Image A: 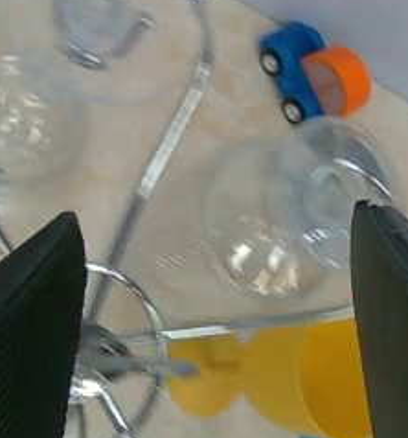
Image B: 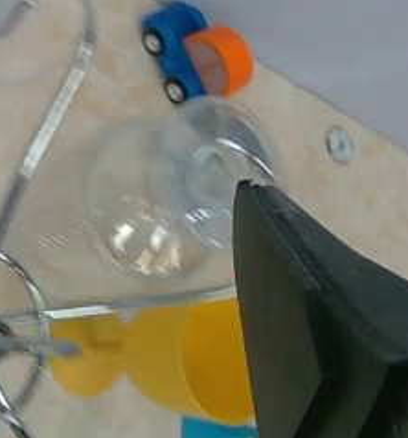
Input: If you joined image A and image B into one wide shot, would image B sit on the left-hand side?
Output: No
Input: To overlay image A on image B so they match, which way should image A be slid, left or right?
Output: Left
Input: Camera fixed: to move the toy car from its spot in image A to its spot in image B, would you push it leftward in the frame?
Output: Yes
